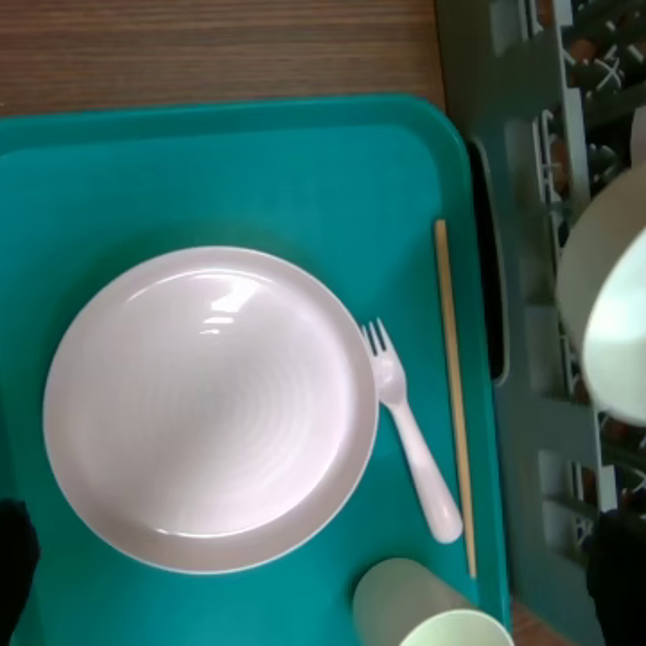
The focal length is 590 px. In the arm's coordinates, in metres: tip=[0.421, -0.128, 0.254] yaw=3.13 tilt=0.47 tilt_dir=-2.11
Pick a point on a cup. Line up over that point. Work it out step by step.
Cup: pixel (410, 611)
Where the gripper would land: (204, 359)
Offset right in the image ≈ 0.103 m
Offset up in the image ≈ -0.130 m
Image right, in the arm's axes = (cos(yaw), sin(yaw)) = (cos(3.13), sin(3.13)) = (-1.000, 0.012)
Image up, in the arm's axes = (-sin(yaw), cos(yaw)) = (-0.012, -1.000)
Move = offset right × image right + offset up × image up = 0.103 × (-1.000, 0.012) + (-0.130) × (-0.012, -1.000) = (-0.101, 0.131) m
Target = tip + move = (0.421, -0.128) + (-0.101, 0.131) = (0.320, 0.003) m
Length of the move = √((-0.101)² + 0.131²) = 0.165 m
Lined up already (within 0.02 m)? 0.165 ≥ 0.02, so no
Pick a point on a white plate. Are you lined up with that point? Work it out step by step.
White plate: pixel (214, 406)
Where the gripper would land: (204, 359)
Offset right in the image ≈ 0.005 m
Offset up in the image ≈ -0.028 m
Image right, in the arm's axes = (cos(yaw), sin(yaw)) = (cos(3.13), sin(3.13)) = (-1.000, 0.012)
Image up, in the arm's axes = (-sin(yaw), cos(yaw)) = (-0.012, -1.000)
Move = offset right × image right + offset up × image up = 0.005 × (-1.000, 0.012) + (-0.028) × (-0.012, -1.000) = (-0.005, 0.028) m
Target = tip + move = (0.421, -0.128) + (-0.005, 0.028) = (0.416, -0.100) m
Length of the move = √((-0.005)² + 0.028²) = 0.028 m
Lined up (within 0.02 m)? 0.028 ≥ 0.02, so no
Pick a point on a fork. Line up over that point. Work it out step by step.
Fork: pixel (442, 514)
Where the gripper would land: (204, 359)
Offset right in the image ≈ 0.151 m
Offset up in the image ≈ -0.103 m
Image right, in the arm's axes = (cos(yaw), sin(yaw)) = (cos(3.13), sin(3.13)) = (-1.000, 0.012)
Image up, in the arm's axes = (-sin(yaw), cos(yaw)) = (-0.012, -1.000)
Move = offset right × image right + offset up × image up = 0.151 × (-1.000, 0.012) + (-0.103) × (-0.012, -1.000) = (-0.150, 0.105) m
Target = tip + move = (0.421, -0.128) + (-0.150, 0.105) = (0.271, -0.023) m
Length of the move = √((-0.150)² + 0.105²) = 0.183 m
Lined up already (within 0.02 m)? 0.183 ≥ 0.02, so no
